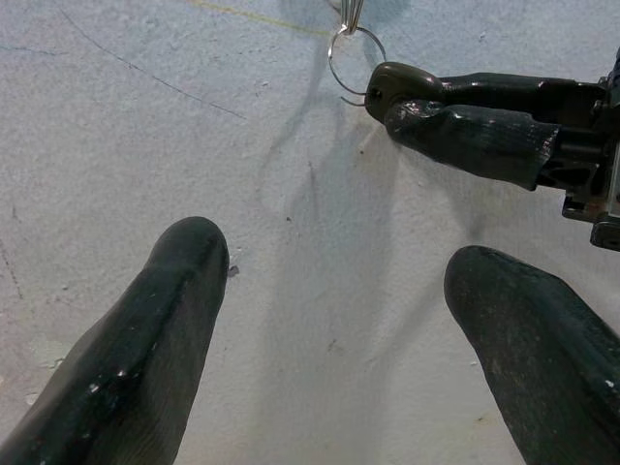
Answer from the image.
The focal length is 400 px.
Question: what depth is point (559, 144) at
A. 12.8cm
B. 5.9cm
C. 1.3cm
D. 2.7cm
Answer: A.

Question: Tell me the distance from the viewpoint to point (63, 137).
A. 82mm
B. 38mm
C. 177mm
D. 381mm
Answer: C.

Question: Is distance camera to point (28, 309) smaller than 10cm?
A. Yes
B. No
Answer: B.

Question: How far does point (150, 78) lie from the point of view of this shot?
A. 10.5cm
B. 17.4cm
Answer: B.

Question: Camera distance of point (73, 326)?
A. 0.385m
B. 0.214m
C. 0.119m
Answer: B.

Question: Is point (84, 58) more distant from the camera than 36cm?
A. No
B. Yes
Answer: A.

